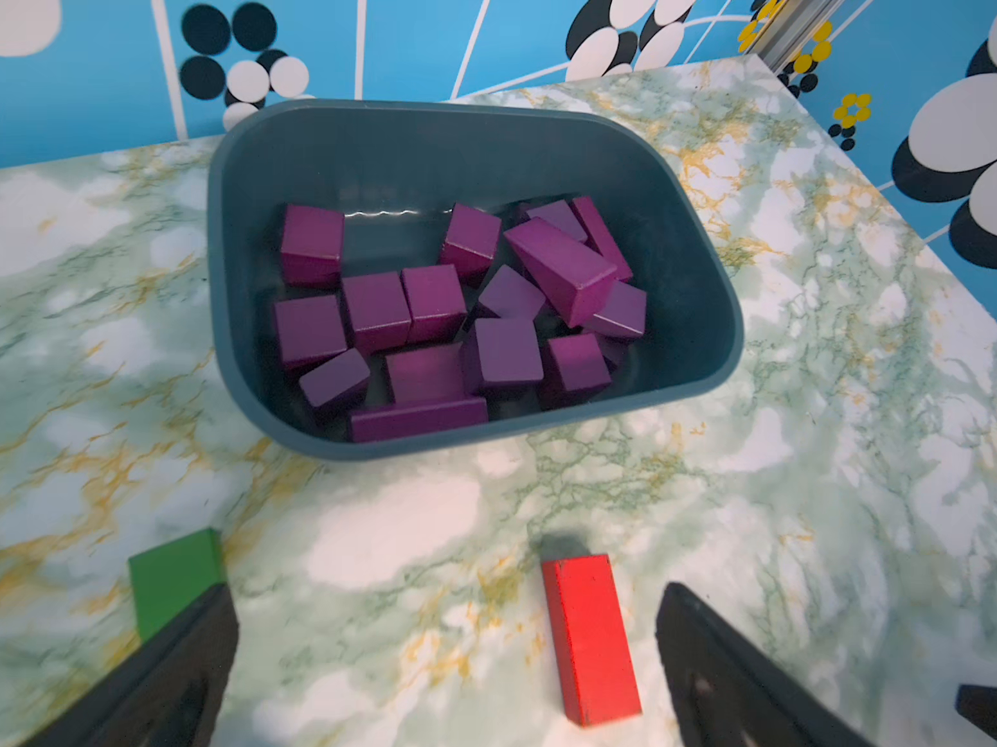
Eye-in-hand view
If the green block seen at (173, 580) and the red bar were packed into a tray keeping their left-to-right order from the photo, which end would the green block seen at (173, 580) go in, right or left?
Left

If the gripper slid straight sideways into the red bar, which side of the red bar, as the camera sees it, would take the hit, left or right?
Left

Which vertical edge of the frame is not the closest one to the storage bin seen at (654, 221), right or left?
Left

